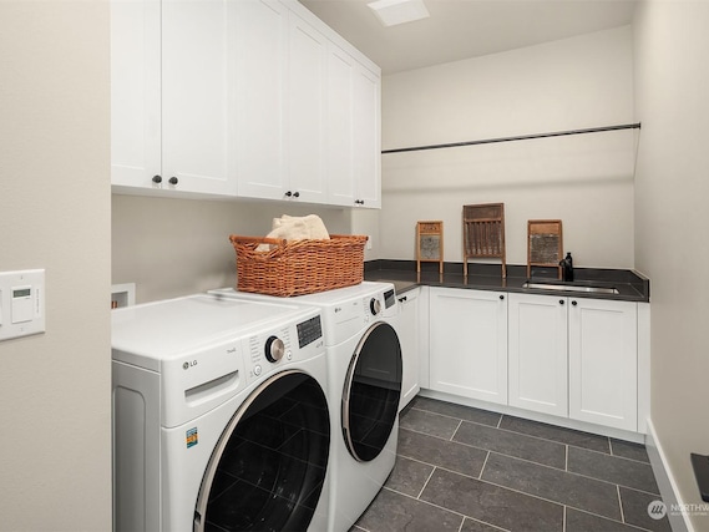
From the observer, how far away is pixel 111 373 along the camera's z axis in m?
0.95

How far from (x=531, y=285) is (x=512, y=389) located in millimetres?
764

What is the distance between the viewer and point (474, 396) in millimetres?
2756

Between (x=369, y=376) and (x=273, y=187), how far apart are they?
3.10ft

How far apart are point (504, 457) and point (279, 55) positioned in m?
2.31

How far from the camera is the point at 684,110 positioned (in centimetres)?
150

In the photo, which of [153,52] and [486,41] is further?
[486,41]

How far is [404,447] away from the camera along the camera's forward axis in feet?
7.56

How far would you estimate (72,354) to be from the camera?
31.4 inches

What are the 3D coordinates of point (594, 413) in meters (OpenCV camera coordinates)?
(1.39, 0.85, 2.44)

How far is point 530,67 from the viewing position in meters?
3.11

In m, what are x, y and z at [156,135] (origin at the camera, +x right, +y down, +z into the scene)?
(-0.66, -0.43, 1.35)

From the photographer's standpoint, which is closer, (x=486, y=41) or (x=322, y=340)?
(x=322, y=340)

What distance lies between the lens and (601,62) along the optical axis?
9.48 ft

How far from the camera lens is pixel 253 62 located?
1740mm

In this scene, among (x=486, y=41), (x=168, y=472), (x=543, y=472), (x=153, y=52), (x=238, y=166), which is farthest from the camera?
(x=486, y=41)

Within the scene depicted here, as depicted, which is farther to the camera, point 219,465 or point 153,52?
point 153,52

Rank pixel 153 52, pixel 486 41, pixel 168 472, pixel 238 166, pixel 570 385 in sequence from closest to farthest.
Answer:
pixel 168 472
pixel 153 52
pixel 238 166
pixel 570 385
pixel 486 41

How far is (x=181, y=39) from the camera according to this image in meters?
1.41

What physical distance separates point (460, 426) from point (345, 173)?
170 centimetres

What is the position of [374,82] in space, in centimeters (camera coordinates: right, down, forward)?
(13, -122, 276)

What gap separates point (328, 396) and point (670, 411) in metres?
1.44

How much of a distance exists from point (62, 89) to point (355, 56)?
2.06 meters
